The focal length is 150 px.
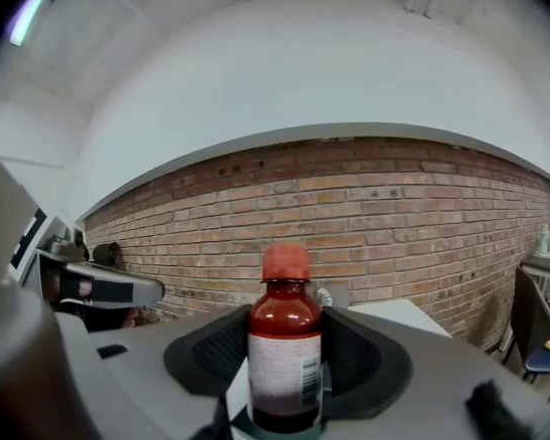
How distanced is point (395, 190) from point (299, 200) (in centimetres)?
40.0

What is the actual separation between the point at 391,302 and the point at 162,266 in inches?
46.83

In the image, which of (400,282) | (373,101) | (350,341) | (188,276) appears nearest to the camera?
(350,341)

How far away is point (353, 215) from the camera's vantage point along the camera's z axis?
54.3 cm

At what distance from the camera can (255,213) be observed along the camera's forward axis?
0.638m

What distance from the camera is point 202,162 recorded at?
720mm

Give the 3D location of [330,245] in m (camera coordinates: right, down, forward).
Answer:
(0.215, 0.098, 0.559)

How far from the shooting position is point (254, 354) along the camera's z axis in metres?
0.069

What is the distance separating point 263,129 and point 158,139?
57.8cm

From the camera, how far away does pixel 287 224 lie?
23.78 inches

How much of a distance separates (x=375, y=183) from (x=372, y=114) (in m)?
0.260

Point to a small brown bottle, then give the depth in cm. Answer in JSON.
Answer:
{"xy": [285, 356], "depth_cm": 6.3}

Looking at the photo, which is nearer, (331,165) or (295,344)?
(295,344)

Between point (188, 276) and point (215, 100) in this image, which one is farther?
point (188, 276)

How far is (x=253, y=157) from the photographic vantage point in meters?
0.653

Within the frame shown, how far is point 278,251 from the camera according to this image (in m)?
0.088

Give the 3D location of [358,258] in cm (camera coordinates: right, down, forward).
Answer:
(32.6, 14.9, 52.9)

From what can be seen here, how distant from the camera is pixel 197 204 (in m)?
0.714
